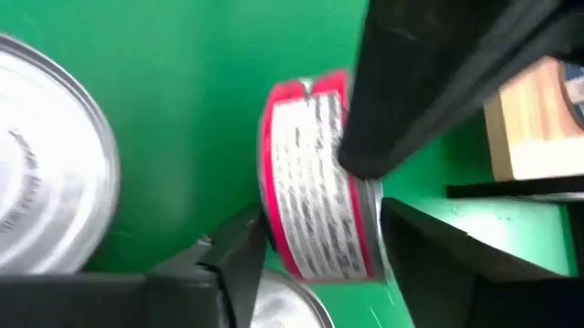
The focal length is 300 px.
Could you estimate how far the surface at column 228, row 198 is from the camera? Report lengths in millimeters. The range from the camera to the surface at column 228, row 198 is 142mm.
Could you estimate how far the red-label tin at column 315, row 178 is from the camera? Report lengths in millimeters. The range from the camera to the red-label tin at column 315, row 178 is 90mm.
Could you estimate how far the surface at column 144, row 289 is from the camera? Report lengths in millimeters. The range from the camera to the surface at column 144, row 289 is 38mm.
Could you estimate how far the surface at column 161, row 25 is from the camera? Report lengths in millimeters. The range from the camera to the surface at column 161, row 25 is 141mm.
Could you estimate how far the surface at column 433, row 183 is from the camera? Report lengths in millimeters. The range from the camera to the surface at column 433, row 183 is 221mm.
